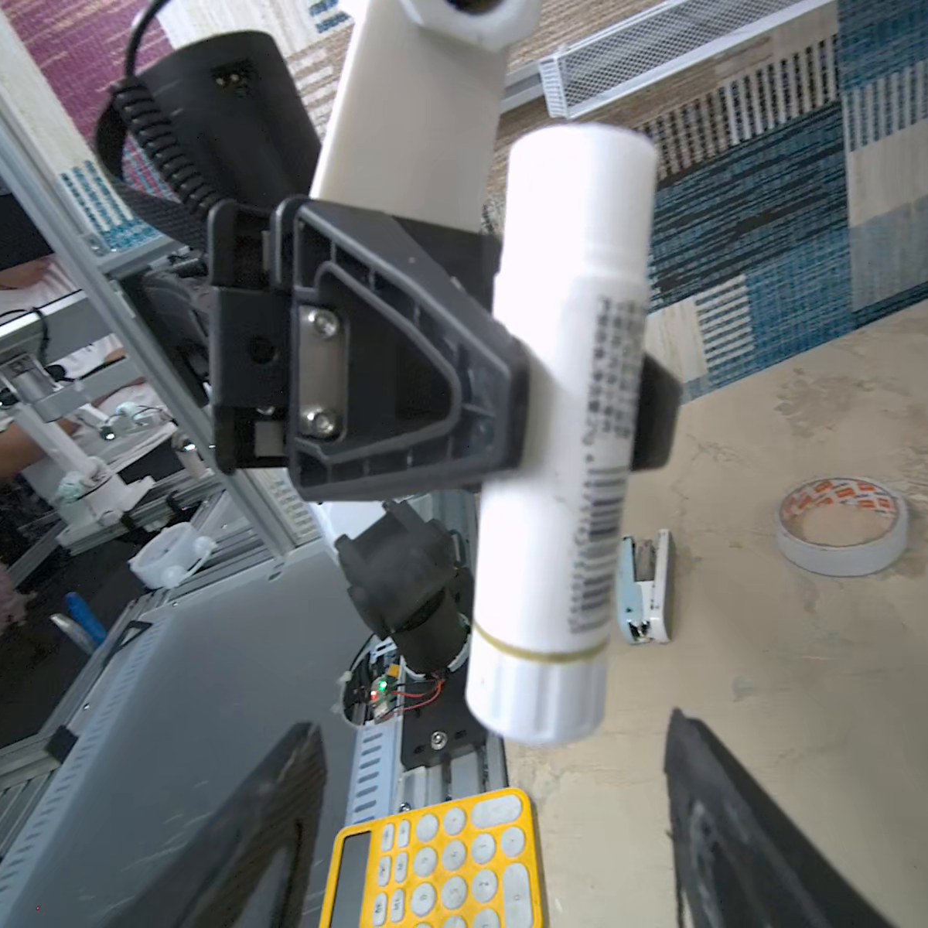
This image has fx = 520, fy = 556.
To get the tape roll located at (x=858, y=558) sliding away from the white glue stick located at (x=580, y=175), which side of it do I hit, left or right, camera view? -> Left.
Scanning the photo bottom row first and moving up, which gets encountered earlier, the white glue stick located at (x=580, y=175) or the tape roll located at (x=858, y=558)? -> The tape roll.
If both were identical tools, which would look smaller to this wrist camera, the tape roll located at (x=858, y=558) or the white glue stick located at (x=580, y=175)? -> The tape roll.
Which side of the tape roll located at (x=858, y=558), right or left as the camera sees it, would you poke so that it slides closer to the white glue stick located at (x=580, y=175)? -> Right.
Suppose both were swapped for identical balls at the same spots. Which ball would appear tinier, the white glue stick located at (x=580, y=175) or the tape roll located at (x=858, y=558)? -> The tape roll.
